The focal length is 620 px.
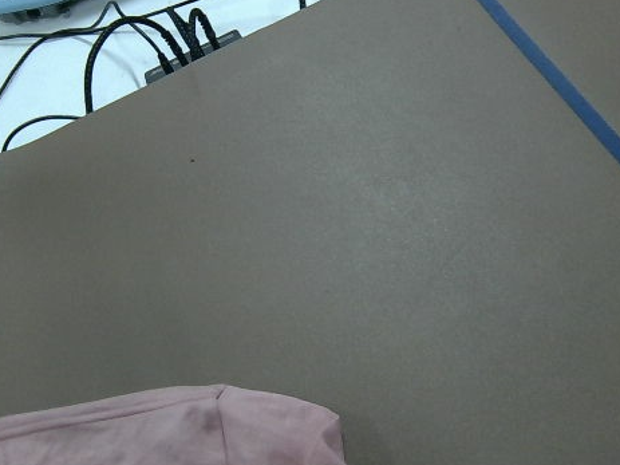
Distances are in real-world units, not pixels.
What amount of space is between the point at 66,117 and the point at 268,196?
288 mm

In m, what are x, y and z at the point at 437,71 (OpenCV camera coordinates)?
(0.079, -0.099, 0.386)

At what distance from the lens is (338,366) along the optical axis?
0.309 metres

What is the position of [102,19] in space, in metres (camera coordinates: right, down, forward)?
(-0.208, -0.214, 0.625)

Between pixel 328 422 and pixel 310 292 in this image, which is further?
pixel 310 292

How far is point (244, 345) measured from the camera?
323 mm

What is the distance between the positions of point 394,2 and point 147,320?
263 mm

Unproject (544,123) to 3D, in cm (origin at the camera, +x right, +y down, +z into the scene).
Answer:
(13.3, -6.1, 35.3)

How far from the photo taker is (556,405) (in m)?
0.281

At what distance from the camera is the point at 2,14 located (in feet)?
2.052

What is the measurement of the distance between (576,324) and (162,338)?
0.694 ft

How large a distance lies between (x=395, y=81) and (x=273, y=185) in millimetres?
102

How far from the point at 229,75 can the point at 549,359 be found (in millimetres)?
268

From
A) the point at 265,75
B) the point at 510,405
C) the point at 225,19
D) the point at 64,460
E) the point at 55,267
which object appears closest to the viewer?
the point at 510,405

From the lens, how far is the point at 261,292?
33.6 centimetres

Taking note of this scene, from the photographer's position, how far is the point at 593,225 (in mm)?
318

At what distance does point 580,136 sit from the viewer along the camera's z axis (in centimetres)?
34.4

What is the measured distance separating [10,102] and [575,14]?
1.621 feet

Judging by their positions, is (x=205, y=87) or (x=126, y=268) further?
(x=205, y=87)

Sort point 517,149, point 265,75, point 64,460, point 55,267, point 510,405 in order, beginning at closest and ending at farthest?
1. point 510,405
2. point 64,460
3. point 517,149
4. point 55,267
5. point 265,75

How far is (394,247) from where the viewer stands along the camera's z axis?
335mm

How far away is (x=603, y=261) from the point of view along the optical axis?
308 millimetres

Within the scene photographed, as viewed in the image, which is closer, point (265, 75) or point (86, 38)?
point (265, 75)
